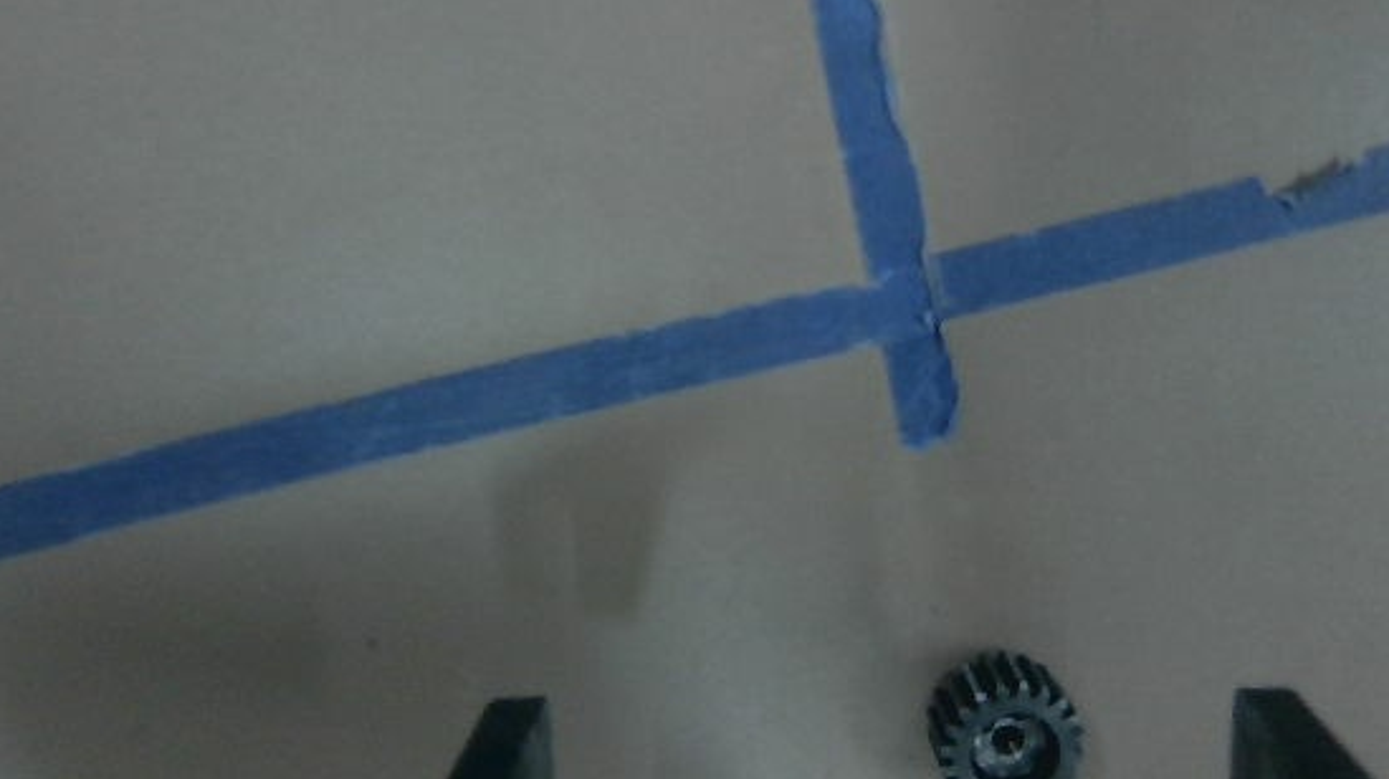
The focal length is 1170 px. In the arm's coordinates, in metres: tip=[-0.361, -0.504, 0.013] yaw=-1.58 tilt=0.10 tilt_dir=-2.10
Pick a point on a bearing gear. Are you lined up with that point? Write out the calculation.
Bearing gear: pixel (1010, 732)
Going straight down, the gripper lands at: (865, 662)
Offset right in the image ≈ 0.022 m
Offset up in the image ≈ -0.010 m
Image right, in the arm's axes = (cos(yaw), sin(yaw)) = (cos(-1.58), sin(-1.58)) = (-0.009, -1.000)
Image up, in the arm's axes = (-sin(yaw), cos(yaw)) = (1.000, -0.009)
Move = offset right × image right + offset up × image up = 0.022 × (-0.009, -1.000) + (-0.010) × (1.000, -0.009) = (-0.010, -0.022) m
Goal = tip + move = (-0.361, -0.504) + (-0.010, -0.022) = (-0.371, -0.526) m
Length of the move = √((-0.010)² + (-0.022)²) = 0.024 m
Lined up (within 0.02 m)? 0.024 ≥ 0.02, so no
